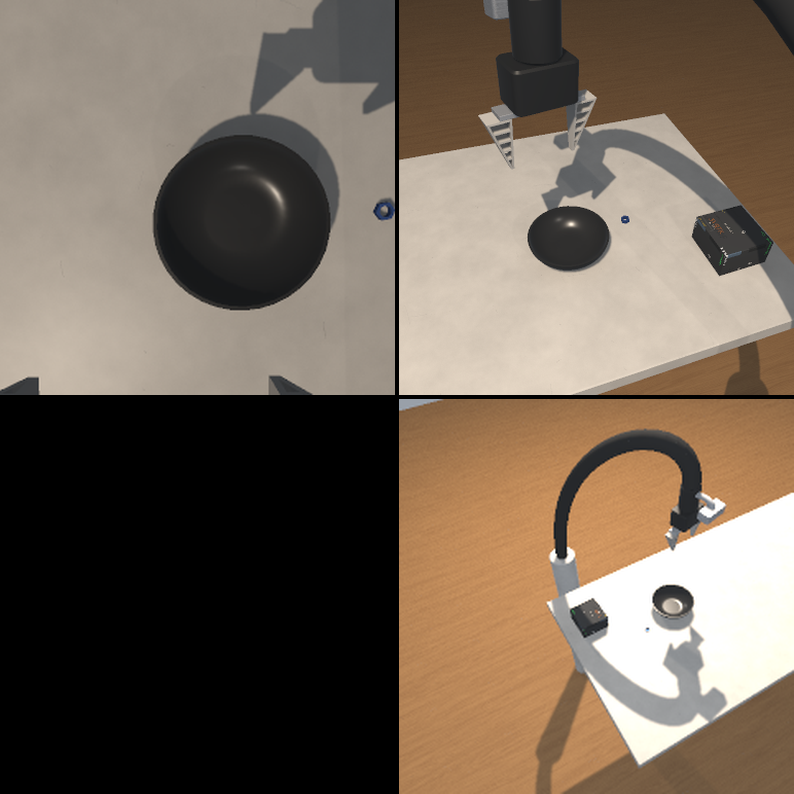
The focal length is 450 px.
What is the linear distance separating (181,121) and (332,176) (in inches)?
4.95

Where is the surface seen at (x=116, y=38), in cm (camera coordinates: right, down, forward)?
(-6.3, -12.3, 35.0)

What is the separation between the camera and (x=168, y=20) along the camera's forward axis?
34.9 centimetres

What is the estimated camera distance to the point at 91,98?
0.353m

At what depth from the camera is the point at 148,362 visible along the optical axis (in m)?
0.367

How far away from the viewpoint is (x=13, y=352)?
1.206ft

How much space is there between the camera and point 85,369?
36.8 centimetres

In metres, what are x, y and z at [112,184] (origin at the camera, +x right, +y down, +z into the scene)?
(-0.068, -0.010, 0.358)

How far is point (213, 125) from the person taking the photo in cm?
35.4

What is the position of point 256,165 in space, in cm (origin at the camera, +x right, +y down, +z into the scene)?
(4.5, -2.4, 34.6)

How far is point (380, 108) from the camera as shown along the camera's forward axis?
1.155 feet

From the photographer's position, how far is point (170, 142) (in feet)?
1.165

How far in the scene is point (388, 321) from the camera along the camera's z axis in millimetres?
363
